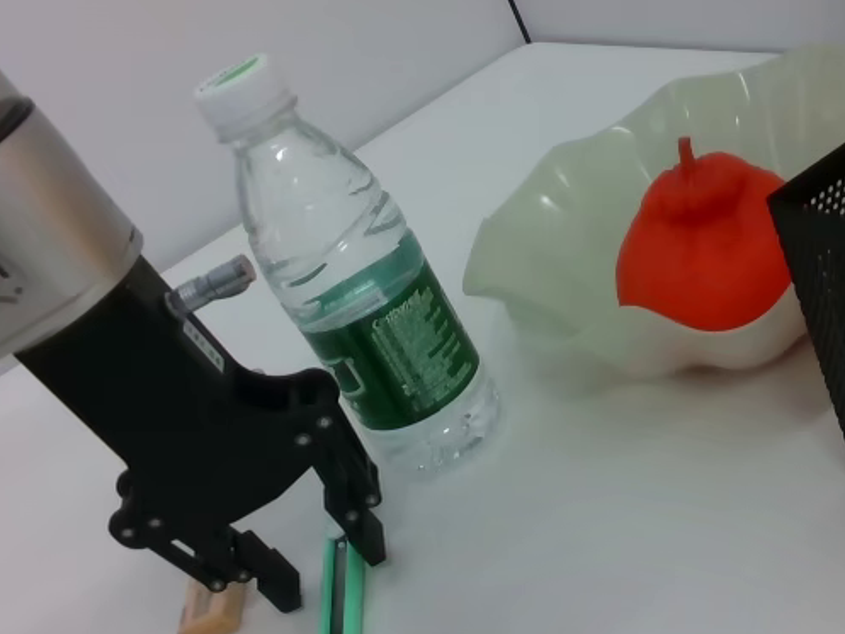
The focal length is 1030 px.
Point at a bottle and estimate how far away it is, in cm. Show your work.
Position in the image: (364, 308)
Edge pixels: (221, 73), (466, 450)
Apparent size = √((466 − 221)² + (450 − 73)²) = 450 px
True size ≈ 17.7 cm
Depth = focal length × true size ÷ apparent size = 1030 × 17.7 ÷ 450 = 40.5 cm
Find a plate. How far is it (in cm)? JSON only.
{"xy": [546, 267], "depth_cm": 48.4}
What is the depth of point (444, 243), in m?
0.63
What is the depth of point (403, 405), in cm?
41.6
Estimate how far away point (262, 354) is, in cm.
61.2
